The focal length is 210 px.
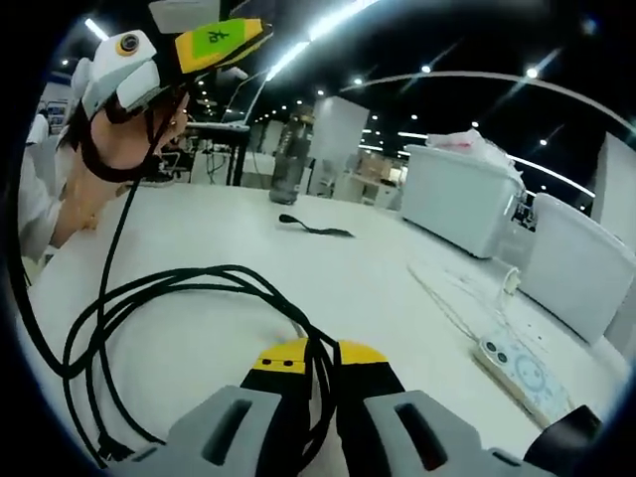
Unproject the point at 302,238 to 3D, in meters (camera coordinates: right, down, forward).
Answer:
(-0.041, 0.000, 0.322)

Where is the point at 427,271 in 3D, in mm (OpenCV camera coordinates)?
(167, 55, 326)

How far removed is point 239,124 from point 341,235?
51.8 centimetres

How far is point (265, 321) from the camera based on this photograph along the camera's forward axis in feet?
0.478

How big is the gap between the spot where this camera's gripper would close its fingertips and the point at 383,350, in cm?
4.8

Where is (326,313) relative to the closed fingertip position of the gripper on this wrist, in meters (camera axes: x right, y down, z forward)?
(-0.014, 0.009, 0.047)

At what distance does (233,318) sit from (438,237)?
0.678m

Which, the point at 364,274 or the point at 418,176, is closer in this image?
the point at 364,274

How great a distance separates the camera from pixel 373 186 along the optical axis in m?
3.614

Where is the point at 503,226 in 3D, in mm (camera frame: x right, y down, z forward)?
(555, -42, 499)

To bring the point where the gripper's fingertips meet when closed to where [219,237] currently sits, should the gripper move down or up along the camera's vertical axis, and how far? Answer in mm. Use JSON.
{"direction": "up", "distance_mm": 58}

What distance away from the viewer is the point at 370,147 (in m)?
5.271

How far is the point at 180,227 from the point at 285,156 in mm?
274

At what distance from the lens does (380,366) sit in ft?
0.245

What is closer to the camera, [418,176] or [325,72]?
[418,176]

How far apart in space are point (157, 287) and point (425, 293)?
299mm

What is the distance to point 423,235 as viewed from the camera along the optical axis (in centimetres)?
59.5

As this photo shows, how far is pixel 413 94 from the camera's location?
131.78 inches

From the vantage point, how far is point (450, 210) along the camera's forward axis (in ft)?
1.875

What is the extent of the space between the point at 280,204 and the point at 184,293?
377 mm

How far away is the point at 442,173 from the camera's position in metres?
0.576

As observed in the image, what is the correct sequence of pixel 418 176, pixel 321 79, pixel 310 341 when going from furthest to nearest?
pixel 321 79
pixel 418 176
pixel 310 341

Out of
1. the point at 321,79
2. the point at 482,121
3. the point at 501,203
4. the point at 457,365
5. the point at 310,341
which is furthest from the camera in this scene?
the point at 321,79

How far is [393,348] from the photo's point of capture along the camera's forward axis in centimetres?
14.9

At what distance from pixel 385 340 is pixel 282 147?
1.329 feet

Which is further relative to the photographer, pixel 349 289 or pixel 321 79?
pixel 321 79

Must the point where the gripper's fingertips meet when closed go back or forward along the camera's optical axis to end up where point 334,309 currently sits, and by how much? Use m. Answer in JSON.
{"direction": "forward", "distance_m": 0.055}
